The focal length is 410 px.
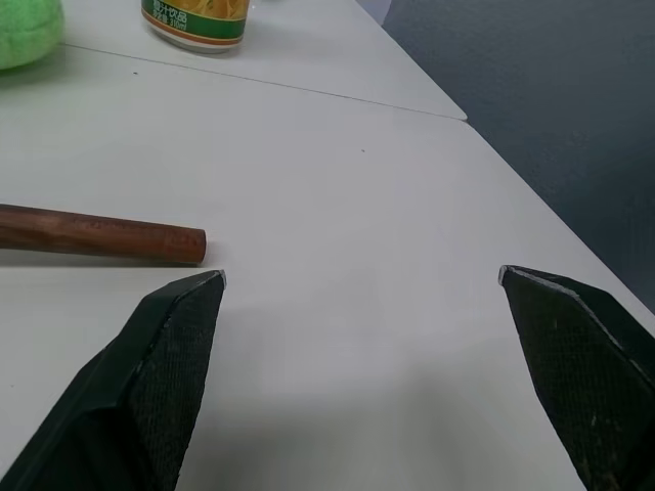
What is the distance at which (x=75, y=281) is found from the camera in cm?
13.4

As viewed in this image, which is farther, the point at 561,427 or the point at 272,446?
the point at 272,446

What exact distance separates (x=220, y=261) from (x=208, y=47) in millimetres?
193

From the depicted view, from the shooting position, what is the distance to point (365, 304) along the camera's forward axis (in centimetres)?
16.1

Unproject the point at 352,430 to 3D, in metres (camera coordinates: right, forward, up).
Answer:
(0.010, 0.126, -0.058)

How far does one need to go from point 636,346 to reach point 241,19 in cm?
29.4

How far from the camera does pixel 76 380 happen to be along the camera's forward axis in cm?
6.1

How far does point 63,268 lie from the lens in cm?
13.5

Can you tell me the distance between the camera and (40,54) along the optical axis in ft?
0.644

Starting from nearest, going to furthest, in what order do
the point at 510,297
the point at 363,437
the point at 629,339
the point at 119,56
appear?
the point at 629,339
the point at 510,297
the point at 363,437
the point at 119,56

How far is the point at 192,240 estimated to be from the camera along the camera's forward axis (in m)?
0.142

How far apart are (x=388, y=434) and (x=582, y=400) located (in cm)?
7.1

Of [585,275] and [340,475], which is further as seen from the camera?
[585,275]

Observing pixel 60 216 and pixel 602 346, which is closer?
pixel 602 346

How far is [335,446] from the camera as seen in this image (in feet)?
0.394

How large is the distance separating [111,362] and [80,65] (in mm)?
220

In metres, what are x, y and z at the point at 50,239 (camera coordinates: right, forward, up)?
(-0.085, 0.126, 0.002)

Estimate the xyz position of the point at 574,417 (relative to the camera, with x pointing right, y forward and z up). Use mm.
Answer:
(47, 73, -32)

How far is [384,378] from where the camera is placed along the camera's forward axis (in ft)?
0.462

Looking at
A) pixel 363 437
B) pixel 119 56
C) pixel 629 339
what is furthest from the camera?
pixel 119 56

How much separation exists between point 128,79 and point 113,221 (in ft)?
0.438

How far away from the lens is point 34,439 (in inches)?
2.20

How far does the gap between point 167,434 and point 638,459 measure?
75mm
